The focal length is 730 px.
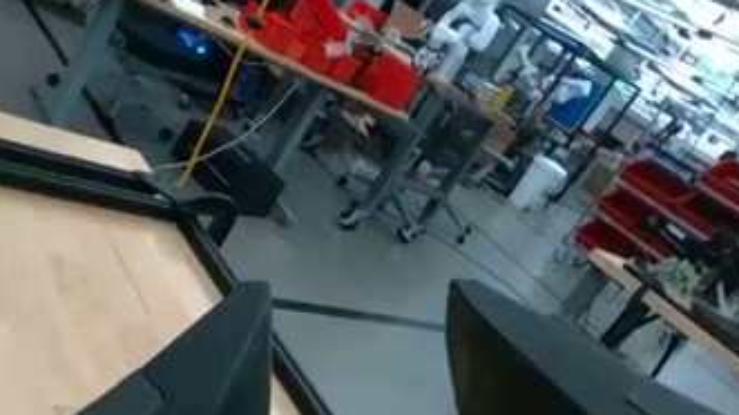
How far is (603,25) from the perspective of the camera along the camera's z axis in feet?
17.825

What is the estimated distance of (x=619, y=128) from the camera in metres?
5.287

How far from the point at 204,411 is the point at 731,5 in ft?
18.753

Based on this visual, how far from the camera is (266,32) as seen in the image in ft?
9.844

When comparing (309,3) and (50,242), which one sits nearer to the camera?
(50,242)

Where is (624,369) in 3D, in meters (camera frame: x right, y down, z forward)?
(0.026, 0.017, 0.078)

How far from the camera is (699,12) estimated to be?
5.159m

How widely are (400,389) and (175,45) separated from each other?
1973mm

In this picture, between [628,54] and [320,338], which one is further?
[628,54]

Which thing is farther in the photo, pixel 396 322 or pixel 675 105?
pixel 675 105

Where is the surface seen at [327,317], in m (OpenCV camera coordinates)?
(-0.182, 0.453, 2.990)

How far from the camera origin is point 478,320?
9.4cm

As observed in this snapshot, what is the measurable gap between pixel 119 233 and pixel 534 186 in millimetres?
4834

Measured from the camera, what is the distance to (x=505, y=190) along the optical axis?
18.056 ft

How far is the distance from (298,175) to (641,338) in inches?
83.68

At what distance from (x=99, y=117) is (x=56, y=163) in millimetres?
2731

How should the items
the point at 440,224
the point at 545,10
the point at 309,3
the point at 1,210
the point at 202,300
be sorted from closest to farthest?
the point at 1,210
the point at 202,300
the point at 309,3
the point at 440,224
the point at 545,10

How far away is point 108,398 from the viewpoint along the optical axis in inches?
2.63

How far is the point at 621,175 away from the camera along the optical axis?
16.739 feet

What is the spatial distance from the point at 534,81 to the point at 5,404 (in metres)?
5.313

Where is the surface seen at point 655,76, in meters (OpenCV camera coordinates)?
(1.998, -0.928, 5.319)

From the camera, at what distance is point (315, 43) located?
10.389 ft

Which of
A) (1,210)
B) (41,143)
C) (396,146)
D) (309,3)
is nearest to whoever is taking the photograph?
(1,210)
